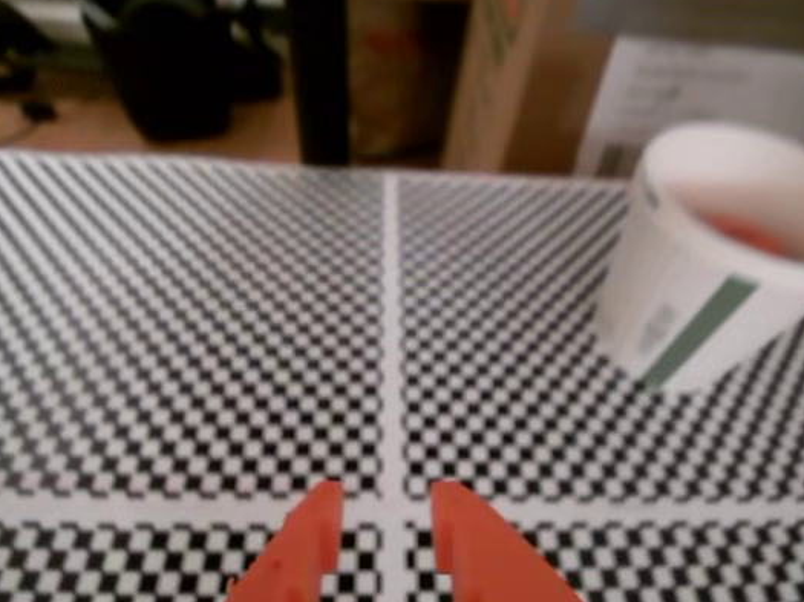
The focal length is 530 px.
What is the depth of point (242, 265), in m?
0.270
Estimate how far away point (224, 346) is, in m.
0.239
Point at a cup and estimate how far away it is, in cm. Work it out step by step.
Location: (682, 299)
Edges: (651, 141), (777, 333)
Size in pixels = √((777 - 651)² + (333 - 141)²) = 230 px
True size ≈ 8.9 cm
Depth = focal length × true size / size in pixels = 530 × 8.9 / 230 = 20.5 cm
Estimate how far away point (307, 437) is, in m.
0.216
